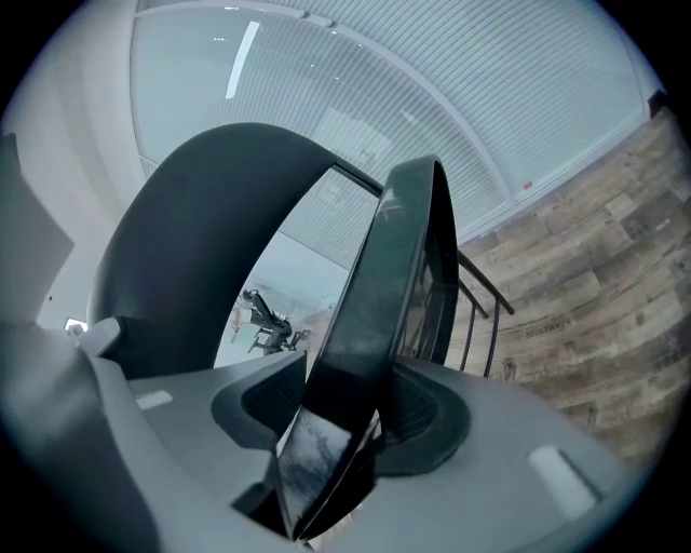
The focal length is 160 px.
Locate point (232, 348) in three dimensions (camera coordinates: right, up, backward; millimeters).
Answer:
(-2480, -1636, -3042)

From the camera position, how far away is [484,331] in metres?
0.543

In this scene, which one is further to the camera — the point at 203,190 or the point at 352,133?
the point at 352,133

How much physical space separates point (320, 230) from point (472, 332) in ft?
3.339

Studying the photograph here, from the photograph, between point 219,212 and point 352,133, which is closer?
point 219,212

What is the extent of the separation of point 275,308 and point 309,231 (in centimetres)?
202.8

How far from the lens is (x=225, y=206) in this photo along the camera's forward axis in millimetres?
150

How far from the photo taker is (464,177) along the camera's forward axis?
56.9 centimetres

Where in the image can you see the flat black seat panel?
(383, 282)

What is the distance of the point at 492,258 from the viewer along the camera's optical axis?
63.4 cm

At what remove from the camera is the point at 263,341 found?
95.01 inches

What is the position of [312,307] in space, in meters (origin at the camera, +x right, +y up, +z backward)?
(-0.431, -0.443, -2.185)

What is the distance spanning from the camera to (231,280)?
16.2 cm

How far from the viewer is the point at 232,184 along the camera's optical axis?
151 millimetres

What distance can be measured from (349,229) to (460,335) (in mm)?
833

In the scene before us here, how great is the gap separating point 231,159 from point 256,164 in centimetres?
3.1

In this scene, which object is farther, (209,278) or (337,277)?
(337,277)

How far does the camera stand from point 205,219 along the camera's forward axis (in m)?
0.140
